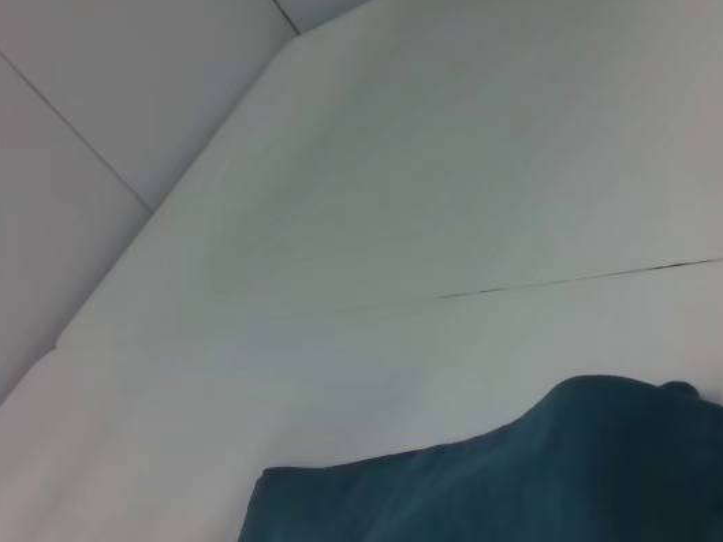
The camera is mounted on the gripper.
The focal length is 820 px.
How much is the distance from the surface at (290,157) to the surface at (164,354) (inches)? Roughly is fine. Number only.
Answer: 11
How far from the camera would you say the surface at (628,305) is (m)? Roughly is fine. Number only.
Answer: 0.42
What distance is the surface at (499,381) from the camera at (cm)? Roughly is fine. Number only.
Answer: 44
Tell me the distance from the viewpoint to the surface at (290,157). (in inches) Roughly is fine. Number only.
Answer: 35
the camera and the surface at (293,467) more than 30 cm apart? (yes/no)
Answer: Yes.
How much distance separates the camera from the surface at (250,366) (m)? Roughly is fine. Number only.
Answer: 0.61
